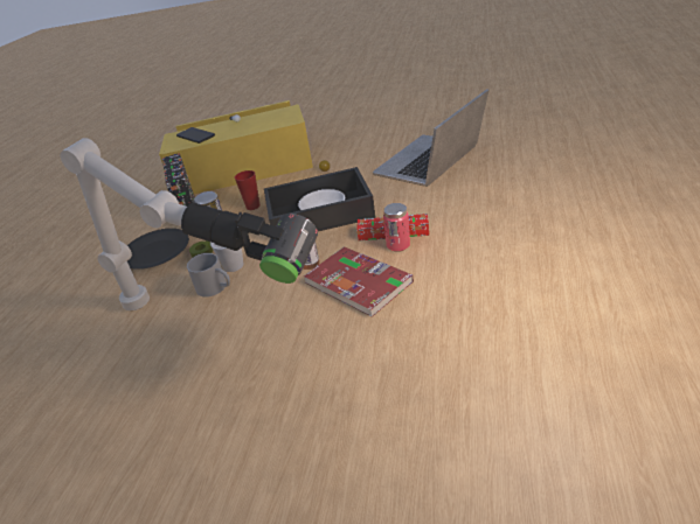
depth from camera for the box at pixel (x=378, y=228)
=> Depth: 4.7 feet.
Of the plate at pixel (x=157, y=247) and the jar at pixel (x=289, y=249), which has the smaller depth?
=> Should be the jar.
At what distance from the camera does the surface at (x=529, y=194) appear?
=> That's 5.0 feet.
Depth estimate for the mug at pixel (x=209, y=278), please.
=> Close to 4.3 feet.
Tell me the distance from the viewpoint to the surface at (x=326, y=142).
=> Approximately 6.6 feet.
